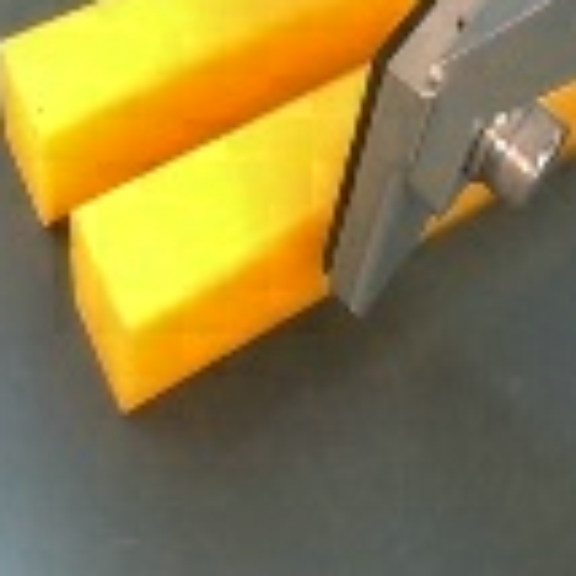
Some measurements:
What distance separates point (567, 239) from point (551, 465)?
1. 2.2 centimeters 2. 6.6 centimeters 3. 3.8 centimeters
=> 3
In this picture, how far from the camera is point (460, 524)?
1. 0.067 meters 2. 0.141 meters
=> 2
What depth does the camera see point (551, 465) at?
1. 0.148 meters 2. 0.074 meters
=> 1
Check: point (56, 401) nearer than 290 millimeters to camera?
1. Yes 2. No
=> 1
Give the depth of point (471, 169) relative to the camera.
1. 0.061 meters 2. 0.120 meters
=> 2
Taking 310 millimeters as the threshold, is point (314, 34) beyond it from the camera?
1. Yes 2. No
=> 2
